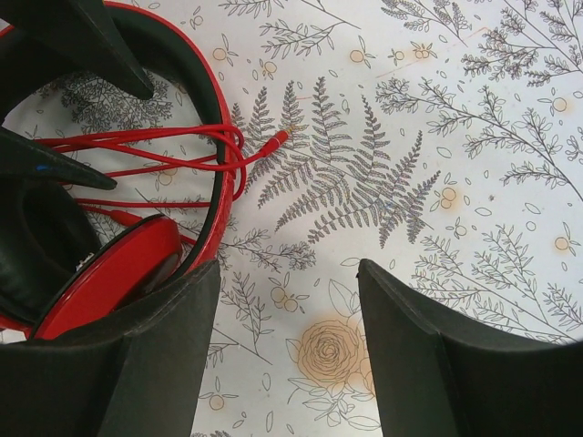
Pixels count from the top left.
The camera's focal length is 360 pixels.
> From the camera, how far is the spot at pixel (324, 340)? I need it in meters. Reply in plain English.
The camera is 0.223 metres from the spot at pixel (324, 340).
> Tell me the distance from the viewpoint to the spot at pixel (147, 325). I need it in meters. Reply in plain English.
It's 0.079 metres away.
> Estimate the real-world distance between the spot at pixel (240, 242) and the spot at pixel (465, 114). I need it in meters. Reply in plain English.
That's roughly 0.165 metres.
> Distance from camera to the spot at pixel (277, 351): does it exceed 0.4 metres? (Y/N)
N
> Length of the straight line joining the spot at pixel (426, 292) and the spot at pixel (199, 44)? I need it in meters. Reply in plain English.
My estimate is 0.215 metres.
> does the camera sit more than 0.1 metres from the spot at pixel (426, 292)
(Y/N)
Y
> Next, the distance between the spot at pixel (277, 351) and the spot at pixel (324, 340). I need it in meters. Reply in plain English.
0.030 metres
